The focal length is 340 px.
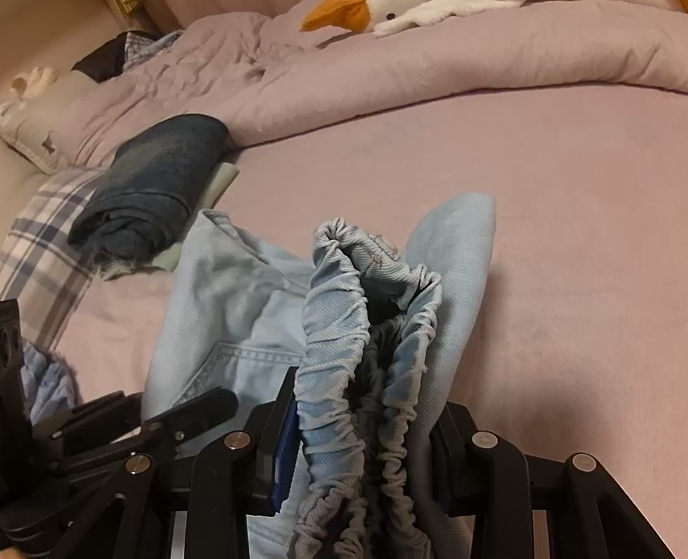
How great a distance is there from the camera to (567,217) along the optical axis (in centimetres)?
17.8

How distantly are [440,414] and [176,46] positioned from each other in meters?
1.072

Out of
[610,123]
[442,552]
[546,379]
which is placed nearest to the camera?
[442,552]

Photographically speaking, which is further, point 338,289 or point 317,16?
point 317,16

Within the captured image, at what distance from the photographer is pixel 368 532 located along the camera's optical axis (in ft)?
0.269

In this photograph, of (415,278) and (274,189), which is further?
(274,189)

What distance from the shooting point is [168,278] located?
33.6 cm

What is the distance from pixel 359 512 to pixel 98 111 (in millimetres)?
827

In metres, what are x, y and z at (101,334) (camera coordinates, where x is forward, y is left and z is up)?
(0.336, 0.297, -0.066)

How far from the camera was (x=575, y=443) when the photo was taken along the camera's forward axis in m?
0.111

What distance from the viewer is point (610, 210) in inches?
6.49

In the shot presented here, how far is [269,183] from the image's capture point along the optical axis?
13.97 inches

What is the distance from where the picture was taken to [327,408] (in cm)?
8.5

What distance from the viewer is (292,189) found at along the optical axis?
0.326m

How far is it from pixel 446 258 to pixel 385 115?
0.945 feet

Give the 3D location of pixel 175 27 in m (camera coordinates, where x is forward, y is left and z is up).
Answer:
(0.898, 0.642, 0.942)

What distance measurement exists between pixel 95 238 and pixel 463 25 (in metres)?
0.491

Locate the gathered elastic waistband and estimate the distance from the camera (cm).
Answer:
(360, 352), 8.8 cm
